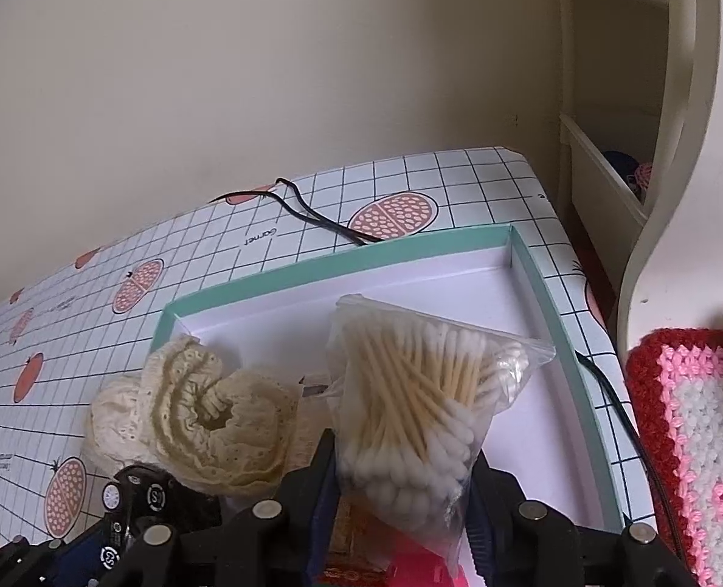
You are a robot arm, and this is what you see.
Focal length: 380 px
The camera is separated from pixel column 318, row 295 by 22.8 cm.
The estimated depth of pixel column 488, row 194 from the camera is 27.6 cm.
From the viewpoint of this photo, pixel column 518, row 527 is 6.3 cm away.
The distance between the lens and pixel column 261, row 358 is 21.3 cm.
The segment joining pixel column 143, row 337 and pixel column 549, row 186 has a length of 46.9 cm.
Of pixel column 143, row 337 and pixel column 549, row 186, the one farther from the camera is pixel column 549, row 186.
Going straight from pixel column 488, row 194 to pixel column 318, row 295 covers 15.6 cm.
